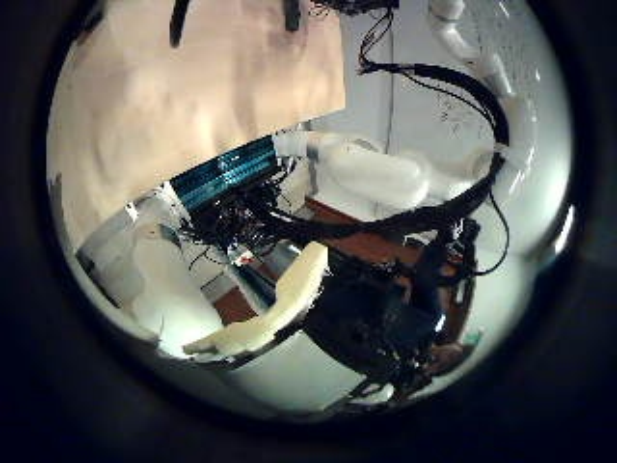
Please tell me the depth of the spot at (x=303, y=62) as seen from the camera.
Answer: 434 millimeters
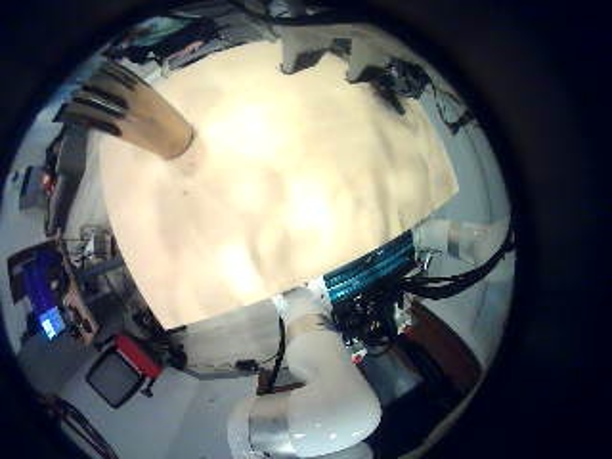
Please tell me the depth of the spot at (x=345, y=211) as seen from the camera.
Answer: 257 millimeters
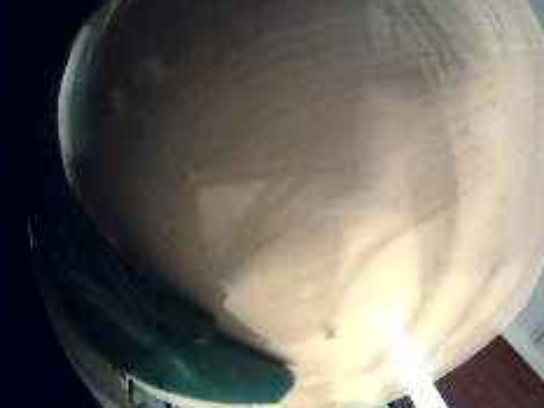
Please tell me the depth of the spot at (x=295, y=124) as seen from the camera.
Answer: 30 millimeters
